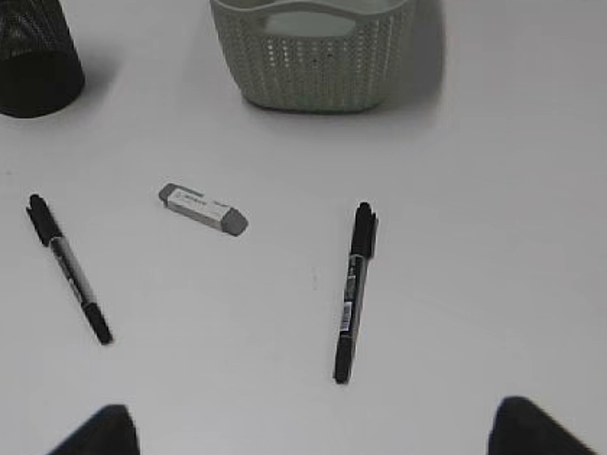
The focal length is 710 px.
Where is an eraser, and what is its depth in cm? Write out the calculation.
Position in the image: (184, 200)
Opposite edges: (162, 191), (246, 227)
Apparent size = √((246 − 162)² + (227 − 191)²) = 91 px
Real size ≈ 6.5 cm
Depth = focal length × real size / apparent size = 710 × 6.5 / 91 = 50.7 cm
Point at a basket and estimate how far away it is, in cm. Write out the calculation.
Position in the image: (312, 51)
Opposite edges: (223, 51), (405, 51)
Apparent size = 405 − 223 = 182 px
Real size ≈ 13.1 cm
Depth = focal length × real size / apparent size = 710 × 13.1 / 182 = 51.1 cm
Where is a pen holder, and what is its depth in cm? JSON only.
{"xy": [13, 36], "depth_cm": 50.7}
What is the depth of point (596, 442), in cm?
37.7
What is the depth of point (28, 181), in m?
0.508
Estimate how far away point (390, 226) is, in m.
0.475
